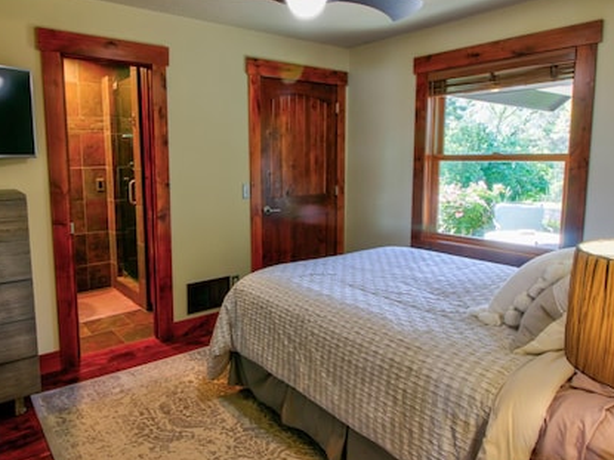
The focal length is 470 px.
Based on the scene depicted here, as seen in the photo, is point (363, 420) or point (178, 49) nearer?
point (363, 420)

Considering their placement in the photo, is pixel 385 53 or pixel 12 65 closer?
pixel 12 65

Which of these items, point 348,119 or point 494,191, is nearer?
point 494,191

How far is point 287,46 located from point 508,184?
2110mm

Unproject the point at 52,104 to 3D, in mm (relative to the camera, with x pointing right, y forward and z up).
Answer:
(-1589, 2775, 785)

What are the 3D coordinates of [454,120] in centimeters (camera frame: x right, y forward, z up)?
(119, 390, 89)

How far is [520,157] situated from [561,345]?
2231 mm

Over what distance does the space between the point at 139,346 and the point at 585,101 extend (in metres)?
3.46

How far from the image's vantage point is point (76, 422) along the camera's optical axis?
2.43m

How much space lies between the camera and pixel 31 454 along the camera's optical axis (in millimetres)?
2160

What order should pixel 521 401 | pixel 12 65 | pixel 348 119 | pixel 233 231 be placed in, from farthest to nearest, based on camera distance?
pixel 348 119 → pixel 233 231 → pixel 12 65 → pixel 521 401

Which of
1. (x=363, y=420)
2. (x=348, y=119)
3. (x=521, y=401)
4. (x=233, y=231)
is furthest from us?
(x=348, y=119)

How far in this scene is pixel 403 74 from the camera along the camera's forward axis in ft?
13.3

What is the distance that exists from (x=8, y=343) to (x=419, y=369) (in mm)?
2089

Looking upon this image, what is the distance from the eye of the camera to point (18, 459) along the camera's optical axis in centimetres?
212

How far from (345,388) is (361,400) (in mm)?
93

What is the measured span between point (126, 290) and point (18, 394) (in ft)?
7.66

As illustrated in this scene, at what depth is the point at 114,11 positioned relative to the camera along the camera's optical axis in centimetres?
301

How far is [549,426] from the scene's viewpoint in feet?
4.68

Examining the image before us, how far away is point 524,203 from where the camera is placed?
3564 mm

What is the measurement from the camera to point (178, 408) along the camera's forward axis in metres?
2.58

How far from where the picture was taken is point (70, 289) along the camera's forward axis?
2.97m

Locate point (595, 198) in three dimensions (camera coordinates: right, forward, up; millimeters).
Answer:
(1810, 3124, 199)
